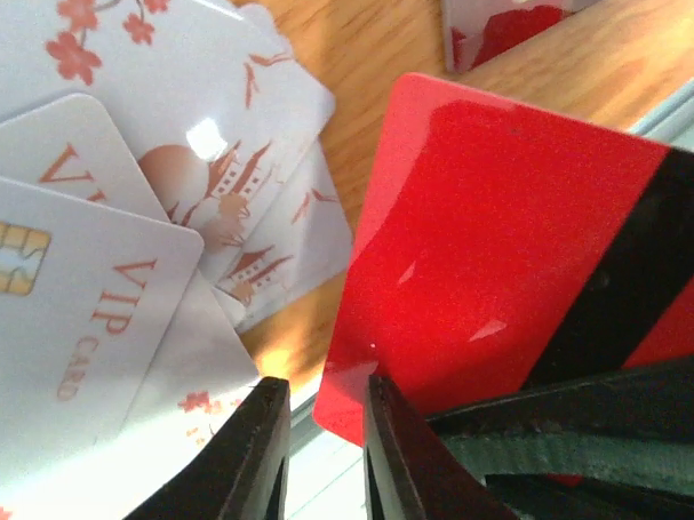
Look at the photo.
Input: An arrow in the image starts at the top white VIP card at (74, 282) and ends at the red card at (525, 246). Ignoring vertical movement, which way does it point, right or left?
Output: Right
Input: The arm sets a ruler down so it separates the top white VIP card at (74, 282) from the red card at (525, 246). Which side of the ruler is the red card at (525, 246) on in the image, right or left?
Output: Right
